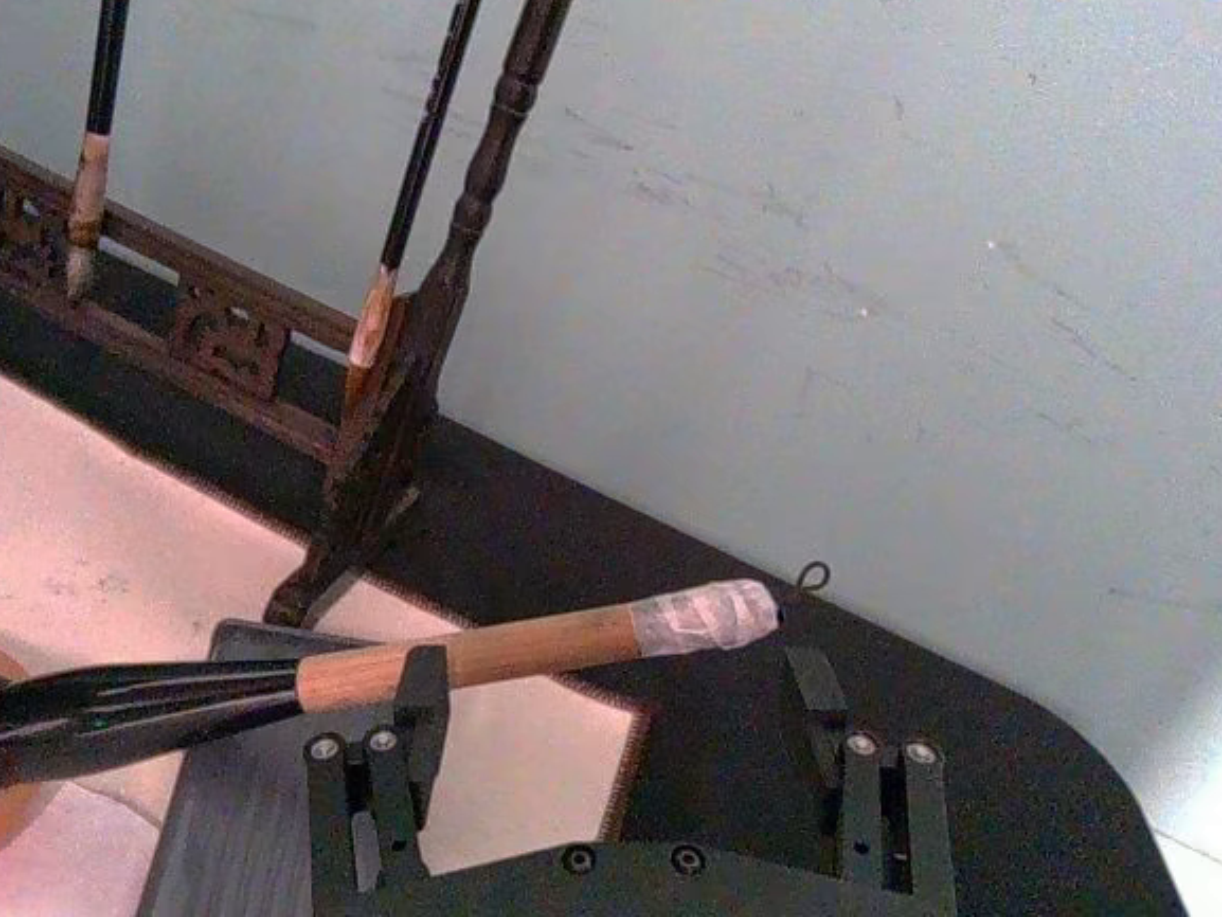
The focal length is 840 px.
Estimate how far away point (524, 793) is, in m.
0.28
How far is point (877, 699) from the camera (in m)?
0.40
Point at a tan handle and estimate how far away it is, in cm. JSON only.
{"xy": [725, 615], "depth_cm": 19.3}
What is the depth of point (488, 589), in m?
0.37
